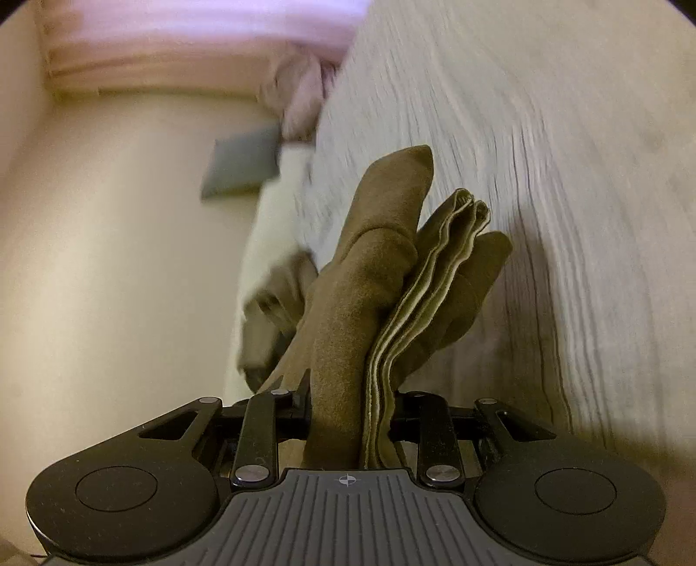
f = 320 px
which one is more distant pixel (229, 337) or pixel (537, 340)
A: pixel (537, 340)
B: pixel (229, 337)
B
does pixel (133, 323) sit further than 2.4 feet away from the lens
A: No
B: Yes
B
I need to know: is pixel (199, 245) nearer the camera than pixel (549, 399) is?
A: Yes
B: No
B
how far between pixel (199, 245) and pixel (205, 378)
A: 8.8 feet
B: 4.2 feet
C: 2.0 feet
C
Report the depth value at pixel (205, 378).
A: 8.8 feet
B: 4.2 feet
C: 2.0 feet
B
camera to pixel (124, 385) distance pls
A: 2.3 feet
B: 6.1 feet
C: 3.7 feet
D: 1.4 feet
C
